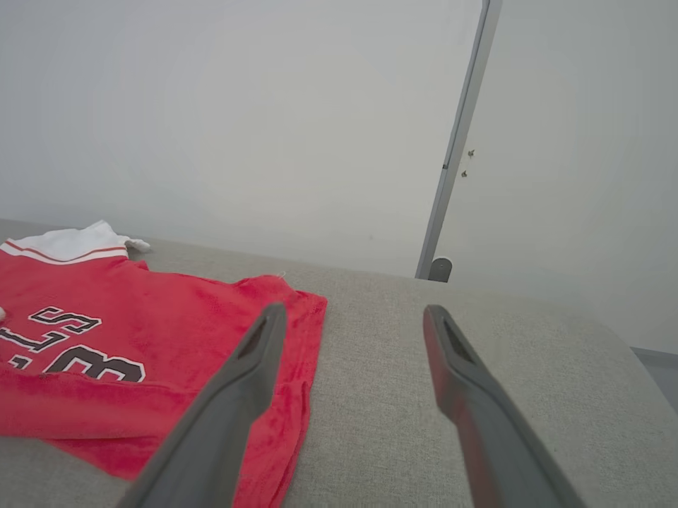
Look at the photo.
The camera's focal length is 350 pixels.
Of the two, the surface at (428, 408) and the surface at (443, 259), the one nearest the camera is the surface at (428, 408).
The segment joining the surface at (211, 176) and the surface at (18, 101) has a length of 36.3 centimetres.
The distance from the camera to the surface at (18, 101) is 63.2 centimetres.
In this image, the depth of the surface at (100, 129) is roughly 63.8 centimetres.
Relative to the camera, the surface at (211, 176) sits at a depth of 65.4 centimetres.
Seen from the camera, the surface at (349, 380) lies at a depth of 30.6 centimetres.
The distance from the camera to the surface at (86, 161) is 67.5 centimetres.
